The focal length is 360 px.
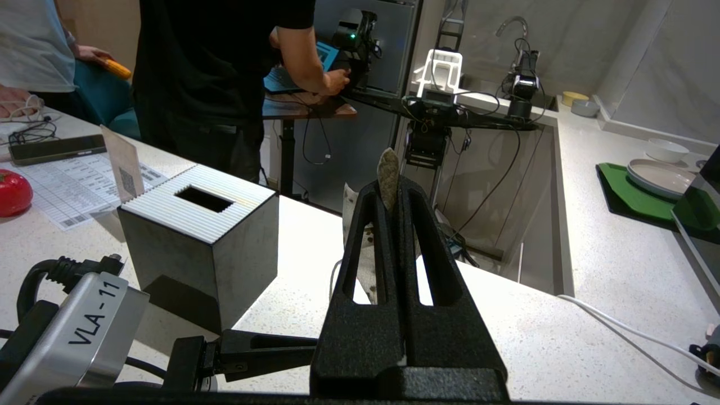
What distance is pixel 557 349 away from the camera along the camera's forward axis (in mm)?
506

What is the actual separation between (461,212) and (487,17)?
0.940 metres

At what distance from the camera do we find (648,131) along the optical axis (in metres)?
1.330

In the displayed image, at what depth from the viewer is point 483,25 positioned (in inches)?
68.22

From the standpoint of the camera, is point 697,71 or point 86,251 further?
point 697,71

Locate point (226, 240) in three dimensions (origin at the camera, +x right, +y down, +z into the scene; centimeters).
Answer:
(-15.0, 3.7, 40.6)

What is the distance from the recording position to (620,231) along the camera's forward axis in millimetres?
779

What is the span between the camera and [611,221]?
0.812 metres

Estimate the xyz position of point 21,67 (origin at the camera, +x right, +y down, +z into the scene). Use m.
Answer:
(-0.798, -0.333, 0.850)

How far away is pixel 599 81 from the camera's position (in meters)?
1.690

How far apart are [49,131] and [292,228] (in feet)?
2.162

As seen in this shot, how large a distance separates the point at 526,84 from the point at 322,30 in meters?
0.920

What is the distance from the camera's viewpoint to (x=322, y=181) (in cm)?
194.3

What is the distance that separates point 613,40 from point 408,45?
934mm

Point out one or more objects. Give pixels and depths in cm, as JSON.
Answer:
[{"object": "QR code", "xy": [127, 169], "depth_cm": 56.9}, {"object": "tissue box", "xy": [197, 247], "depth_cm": 39.3}, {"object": "paper tag", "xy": [387, 170], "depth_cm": 12.3}]

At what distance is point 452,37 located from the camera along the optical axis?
1.371m

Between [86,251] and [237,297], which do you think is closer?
[237,297]

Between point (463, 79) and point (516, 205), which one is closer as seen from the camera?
point (516, 205)
